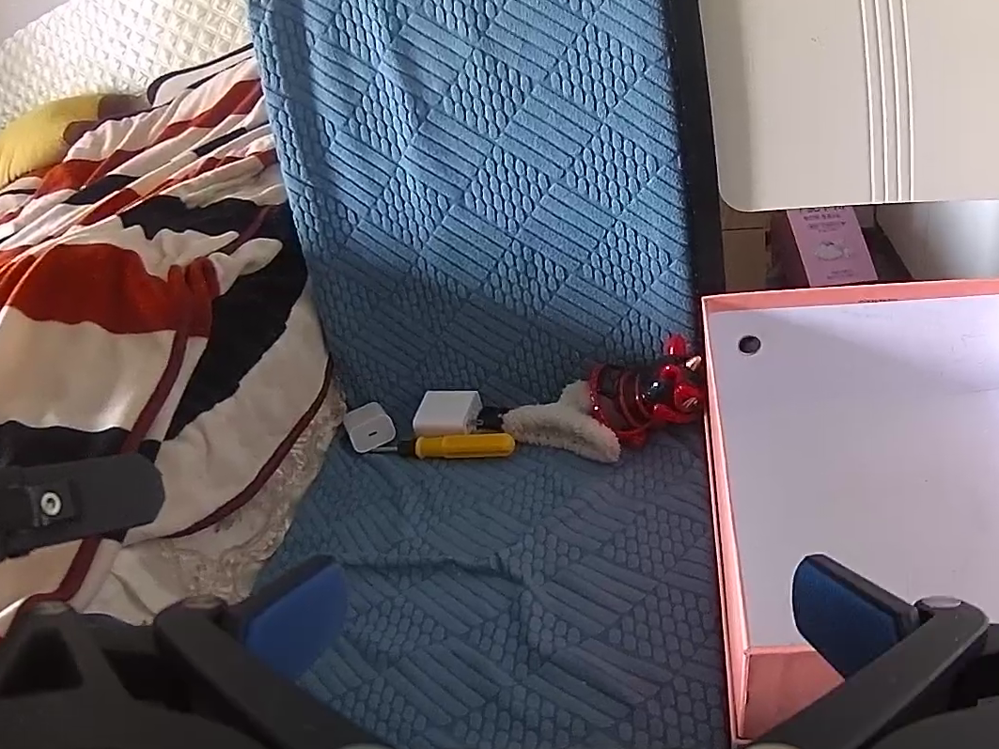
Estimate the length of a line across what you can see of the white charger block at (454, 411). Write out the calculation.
True size ≈ 6.1 cm
Edges: (415, 414), (480, 410)
Size in the image = √((480 − 415)² + (414 − 410)²) = 65 px
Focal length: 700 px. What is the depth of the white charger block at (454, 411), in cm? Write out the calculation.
Distance = focal length × true size ÷ size in the image = 700 × 6.1 ÷ 65 = 65.7 cm
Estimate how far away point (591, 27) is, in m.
0.462
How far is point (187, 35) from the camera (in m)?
1.250
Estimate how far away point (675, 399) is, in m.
0.586
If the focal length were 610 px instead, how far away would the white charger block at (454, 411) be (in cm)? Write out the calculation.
Distance = focal length × true size ÷ size in the image = 610 × 6.1 ÷ 65 = 57.2 cm
